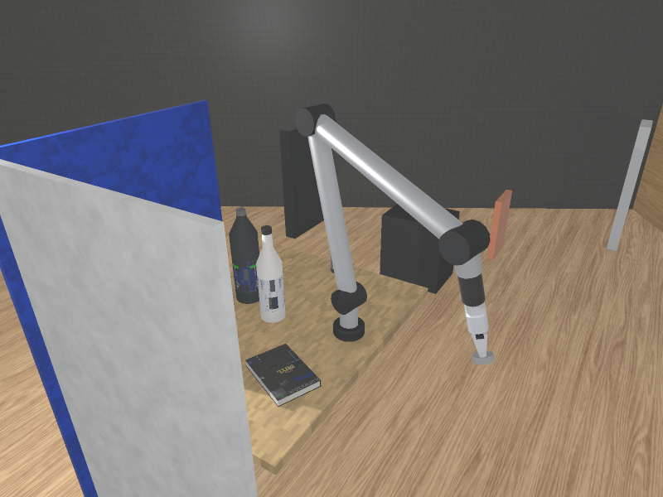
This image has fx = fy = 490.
[INFO] the book @ (283, 374) range from camera: 4.1 feet
[INFO] Euclidean the bottle @ (270, 280)–the book @ (283, 374): 1.0 feet
[INFO] viewer distance to point (302, 313): 5.0 feet
[INFO] farther from camera (point (327, 151) vs point (238, 269)): Point (238, 269)
[INFO] true distance point (287, 289) to point (347, 325): 1.1 feet
[INFO] point (287, 289) camera range: 5.4 feet
